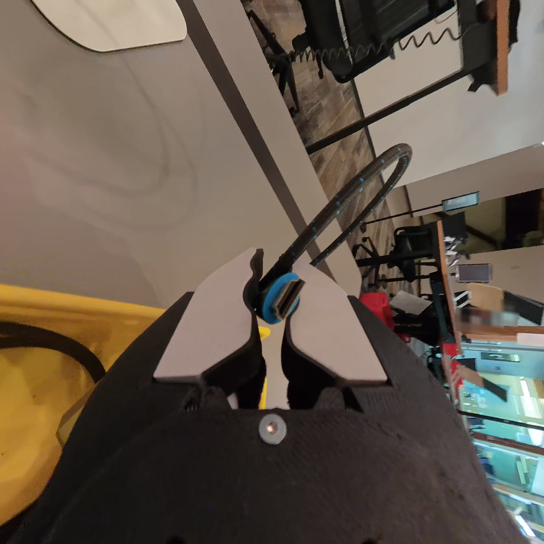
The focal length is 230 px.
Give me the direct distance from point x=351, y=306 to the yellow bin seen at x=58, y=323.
The 3D distance between point x=351, y=306 and the yellow bin seen at x=58, y=323 comes to 19 centimeters.

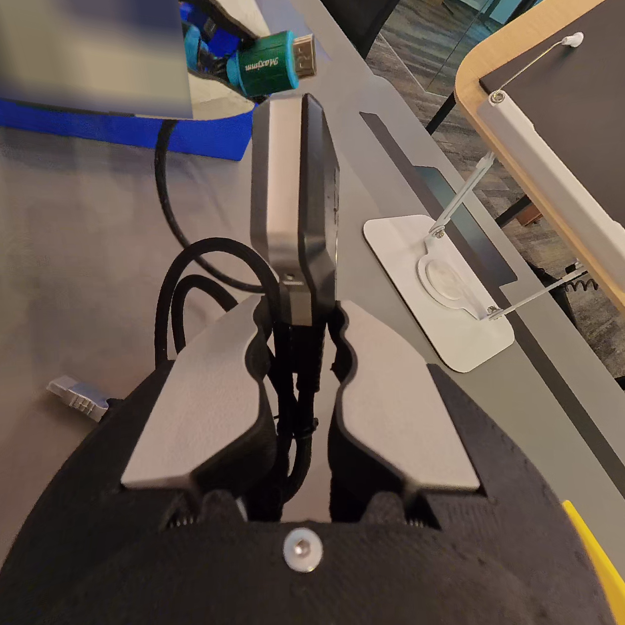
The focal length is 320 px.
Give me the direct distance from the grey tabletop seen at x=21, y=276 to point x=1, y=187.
The 3D distance between the grey tabletop seen at x=21, y=276 and point x=1, y=187 comes to 8 centimeters.

